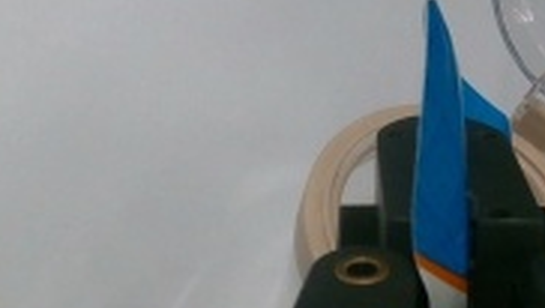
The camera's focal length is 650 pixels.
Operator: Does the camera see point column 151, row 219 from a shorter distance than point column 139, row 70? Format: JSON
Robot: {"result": true}
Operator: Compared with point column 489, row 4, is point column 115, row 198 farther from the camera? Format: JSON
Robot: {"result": false}
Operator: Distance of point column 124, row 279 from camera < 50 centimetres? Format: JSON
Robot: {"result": true}
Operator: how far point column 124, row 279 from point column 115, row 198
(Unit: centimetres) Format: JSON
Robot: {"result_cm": 4}
